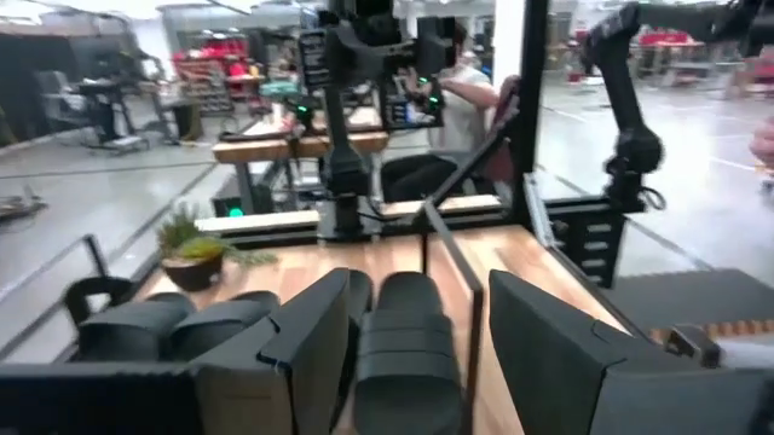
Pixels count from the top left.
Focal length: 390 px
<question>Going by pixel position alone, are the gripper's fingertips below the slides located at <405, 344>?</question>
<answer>no</answer>
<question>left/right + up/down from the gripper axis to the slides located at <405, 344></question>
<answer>right 0.4 centimeters / down 17.5 centimeters</answer>
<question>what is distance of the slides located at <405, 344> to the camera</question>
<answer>36.1 centimeters</answer>
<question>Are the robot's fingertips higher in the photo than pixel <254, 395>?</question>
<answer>yes</answer>
